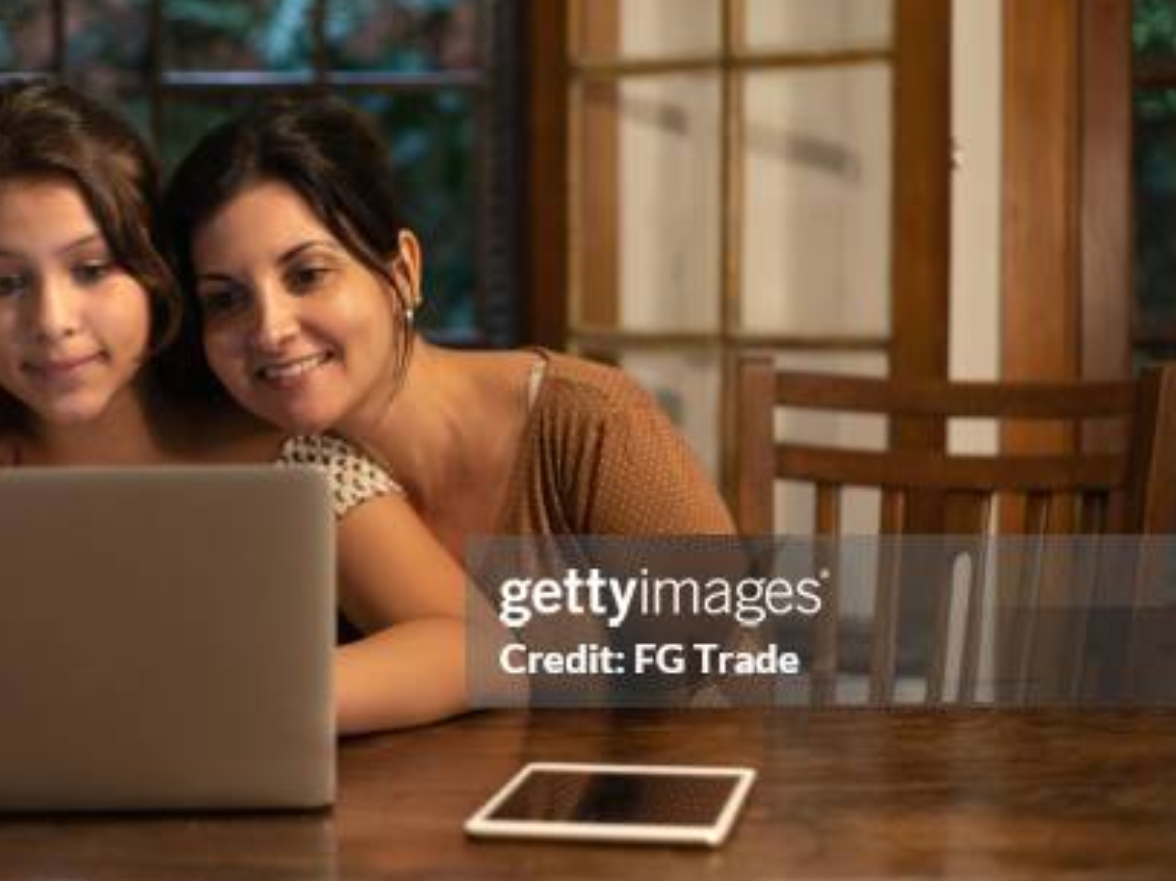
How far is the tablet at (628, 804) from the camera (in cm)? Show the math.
Opposite edges: (490, 797), (742, 808)
True span ~ 13.7 cm
Span in the image = sqrt((742 - 490)**2 + (808 - 797)**2) = 252 px
Focal length ~ 2190 px
Distance from the camera = focal length * true span / span in the image = 2190 * 13.7 / 252 = 119.1 cm
